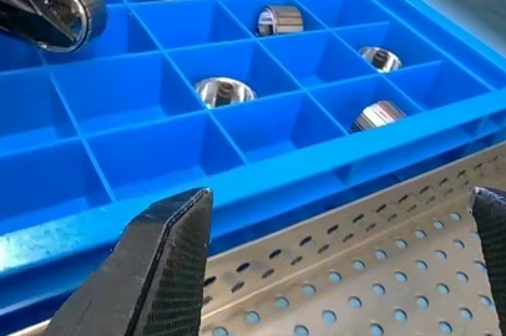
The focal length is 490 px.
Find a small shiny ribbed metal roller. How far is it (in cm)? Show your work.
Position in the image: (373, 111)
Edges: (354, 122), (397, 108)
Size in pixels = sqrt((397 - 354)^2 + (122 - 108)^2) = 45 px
True size: about 2.5 cm
Depth = focal length * true size / size in pixels = 490 * 2.5 / 45 = 27.2 cm
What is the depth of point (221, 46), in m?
0.27
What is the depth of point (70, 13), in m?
0.22
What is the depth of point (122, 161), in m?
0.21
